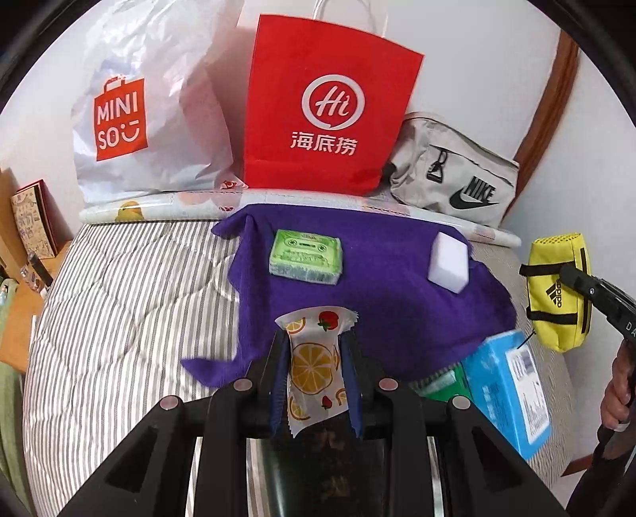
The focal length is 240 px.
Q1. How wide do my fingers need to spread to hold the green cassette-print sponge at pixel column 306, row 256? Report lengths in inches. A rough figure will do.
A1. It's about 3 inches across.

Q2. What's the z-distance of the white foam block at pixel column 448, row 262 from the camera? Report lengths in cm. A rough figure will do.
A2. 29 centimetres.

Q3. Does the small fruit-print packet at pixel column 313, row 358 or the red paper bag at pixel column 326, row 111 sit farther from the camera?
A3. The red paper bag sits farther back.

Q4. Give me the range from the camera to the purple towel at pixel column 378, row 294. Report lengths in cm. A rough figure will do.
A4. I'd estimate 28 centimetres.

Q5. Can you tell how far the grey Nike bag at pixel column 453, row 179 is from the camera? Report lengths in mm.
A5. 357 millimetres.

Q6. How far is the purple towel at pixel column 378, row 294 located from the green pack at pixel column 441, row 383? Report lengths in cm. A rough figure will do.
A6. Looks like 13 centimetres.

